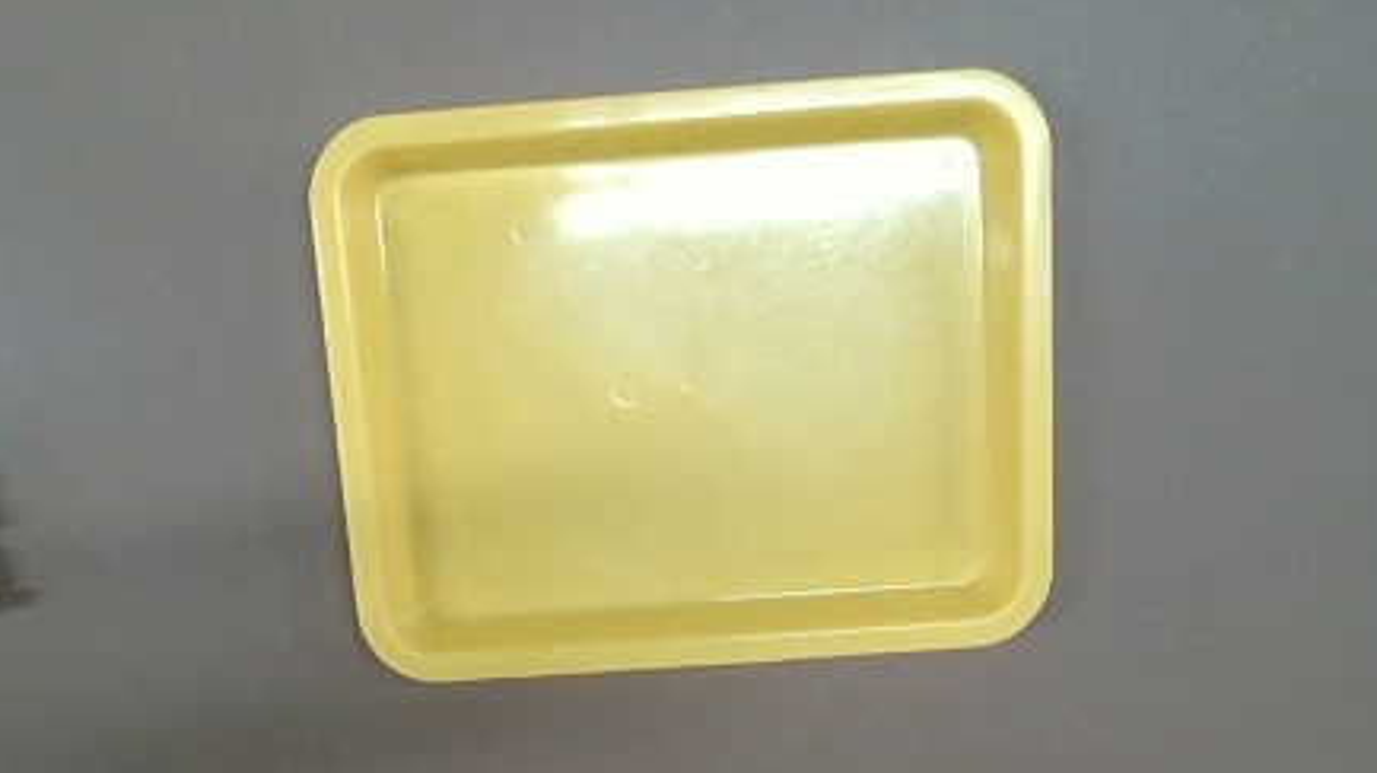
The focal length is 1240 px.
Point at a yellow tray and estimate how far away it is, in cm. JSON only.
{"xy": [691, 361], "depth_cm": 59.1}
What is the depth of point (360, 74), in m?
0.568
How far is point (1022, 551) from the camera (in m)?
0.583
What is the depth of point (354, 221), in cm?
56.8
